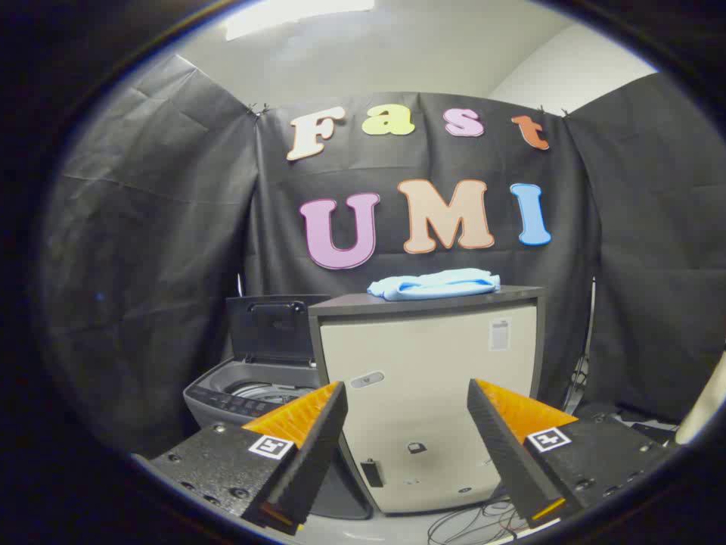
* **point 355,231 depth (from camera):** 91.1 cm
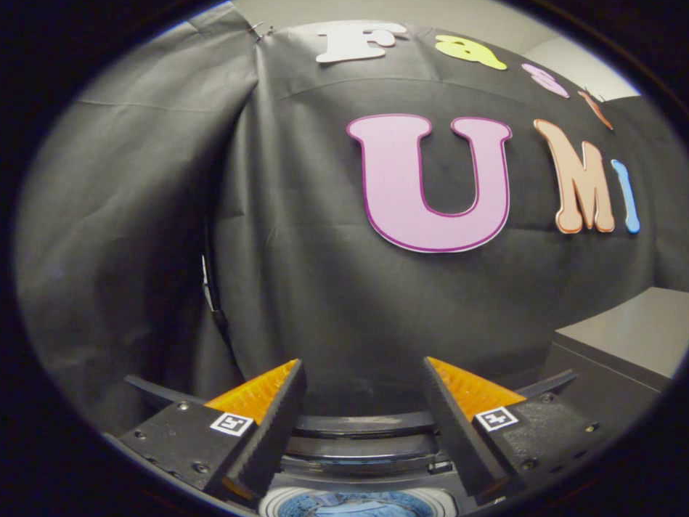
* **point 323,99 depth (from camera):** 40.3 cm
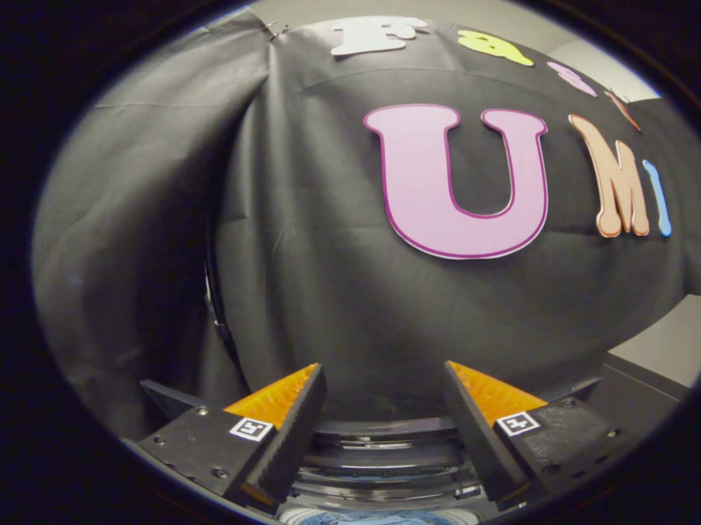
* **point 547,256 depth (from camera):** 28.4 cm
